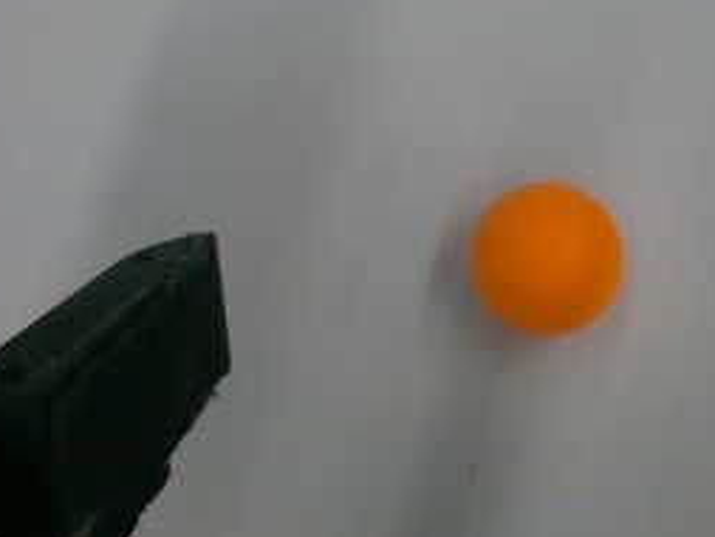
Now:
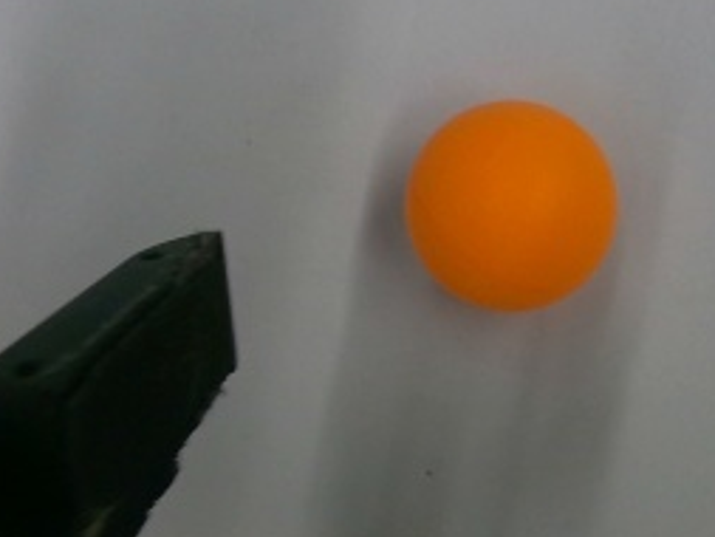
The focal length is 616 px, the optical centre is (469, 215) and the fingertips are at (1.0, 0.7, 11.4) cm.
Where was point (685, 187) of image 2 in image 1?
[688, 248]
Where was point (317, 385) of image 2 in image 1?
[384, 397]
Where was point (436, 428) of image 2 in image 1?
[478, 433]
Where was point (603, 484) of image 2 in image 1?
[617, 486]
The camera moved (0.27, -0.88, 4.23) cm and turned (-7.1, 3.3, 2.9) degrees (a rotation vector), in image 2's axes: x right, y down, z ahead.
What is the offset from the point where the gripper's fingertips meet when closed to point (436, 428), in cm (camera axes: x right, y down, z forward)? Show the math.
Same point in image 1: (478, 433)
Lens distortion: small
Corrected for the turn = (478, 433) rotated by (7.1, -3.3, -2.9) degrees = (452, 351)
Shift in y = 351 - 428 = -77 px
Pixels from centre = 351 - 215 = 136 px
Depth = (focal length × move down - pixels from centre × move ahead) / shift = (616 × (-0.88) - 136 × 4.23) / (-77) = (-542.08 - 575.28) / (-77) = -1117.36 / (-77) = 14.5 cm
Right of the camera = (x - centre x) × depth / focal length = (436 - 469) × 14.5 / 616 = -0.8 cm
Down from the camera = (y - centre y) × depth / focal length = (428 - 215) × 14.5 / 616 = 5.0 cm
Offset = (right, down, depth) - fingertips = (-0.8, 5.0, 14.5) - (1.0, 0.7, 11.4) = (-1.8, 4.3, 3.1) cm
Between the fingers? no
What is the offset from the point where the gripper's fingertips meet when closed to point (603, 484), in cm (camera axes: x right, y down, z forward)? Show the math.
Same point in image 1: (617, 486)
Lens distortion: small
Corrected for the turn = (617, 486) rotated by (7.1, -3.3, -2.9) degrees = (585, 390)
Shift in y = 390 - 484 = -94 px
Pixels from centre = 390 - 215 = 175 px
Depth = (focal length × move down - pixels from centre × move ahead) / shift = (616 × (-0.88) - 175 × 4.23) / (-94) = (-542.08 - 740.25) / (-94) = -1282.33 / (-94) = 13.6 cm
Right of the camera = (x - centre x) × depth / focal length = (603 - 469) × 13.6 / 616 = 3.0 cm
Down from the camera = (y - centre y) × depth / focal length = (484 - 215) × 13.6 / 616 = 5.9 cm
Offset = (right, down, depth) - fingertips = (3.0, 5.9, 13.6) - (1.0, 0.7, 11.4) = (2.0, 5.2, 2.2) cm
Between the fingers? no
